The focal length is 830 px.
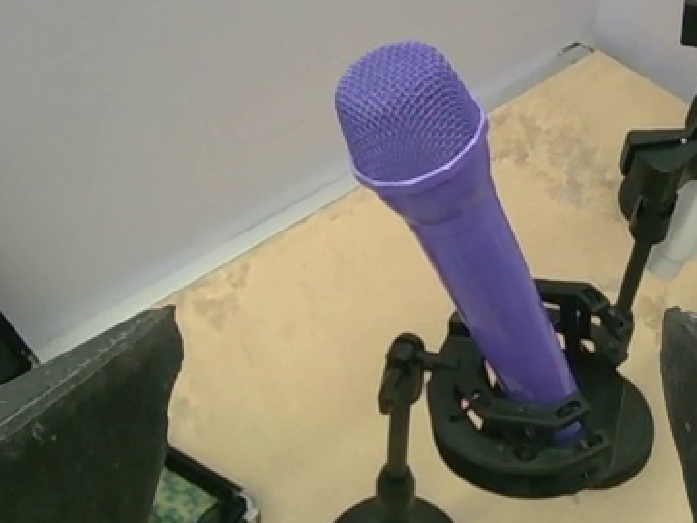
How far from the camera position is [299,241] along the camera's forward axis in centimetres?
82.7

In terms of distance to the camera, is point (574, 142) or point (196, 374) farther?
point (574, 142)

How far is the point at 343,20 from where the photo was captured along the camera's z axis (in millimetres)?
766

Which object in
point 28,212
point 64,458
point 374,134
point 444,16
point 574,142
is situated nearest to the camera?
point 64,458

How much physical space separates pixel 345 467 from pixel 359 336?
0.409 feet

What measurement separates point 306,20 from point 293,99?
0.081m

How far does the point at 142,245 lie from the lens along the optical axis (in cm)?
77.9

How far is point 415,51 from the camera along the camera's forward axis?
267 millimetres

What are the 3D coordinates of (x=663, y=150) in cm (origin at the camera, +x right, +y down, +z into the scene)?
(17.6, -6.2, 44.4)

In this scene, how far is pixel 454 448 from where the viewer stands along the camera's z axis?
1.187ft

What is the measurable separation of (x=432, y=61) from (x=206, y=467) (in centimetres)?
45.1

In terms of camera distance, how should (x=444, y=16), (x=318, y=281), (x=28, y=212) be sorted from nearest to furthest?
(x=28, y=212) < (x=318, y=281) < (x=444, y=16)

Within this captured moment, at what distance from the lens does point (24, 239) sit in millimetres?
699

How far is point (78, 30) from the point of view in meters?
0.621

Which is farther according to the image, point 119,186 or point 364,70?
point 119,186

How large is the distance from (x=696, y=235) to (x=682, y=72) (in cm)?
54.6

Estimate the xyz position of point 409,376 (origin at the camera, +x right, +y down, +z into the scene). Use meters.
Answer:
(0.030, 0.054, 0.403)

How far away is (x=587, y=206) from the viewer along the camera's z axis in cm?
84.1

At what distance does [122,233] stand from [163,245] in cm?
4.6

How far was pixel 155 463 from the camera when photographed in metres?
0.142

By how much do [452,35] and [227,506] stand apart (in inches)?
20.57

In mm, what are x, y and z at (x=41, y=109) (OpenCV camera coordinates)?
(-224, -114, 641)

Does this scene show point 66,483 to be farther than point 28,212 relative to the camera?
No
